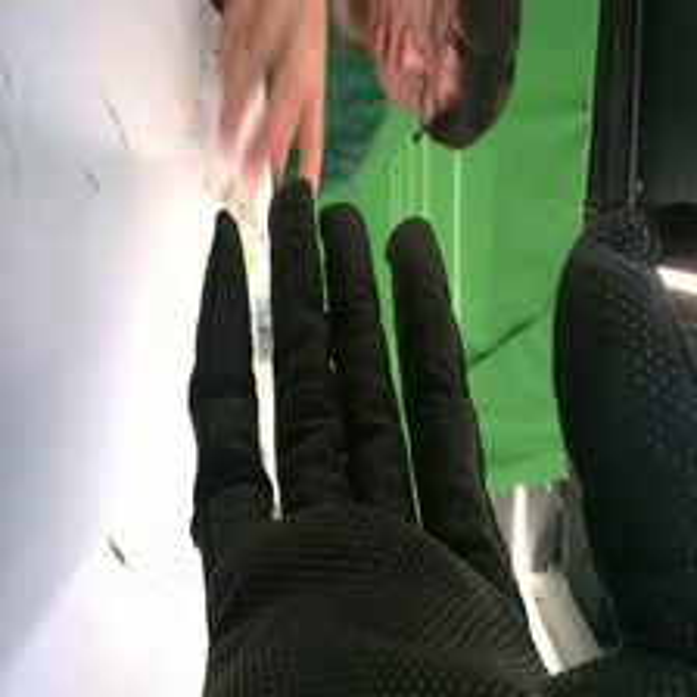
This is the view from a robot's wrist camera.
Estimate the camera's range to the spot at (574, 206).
4.5 ft
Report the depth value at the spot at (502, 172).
4.4 ft
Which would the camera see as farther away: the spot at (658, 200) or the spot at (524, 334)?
the spot at (658, 200)
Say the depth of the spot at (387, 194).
4.4 ft
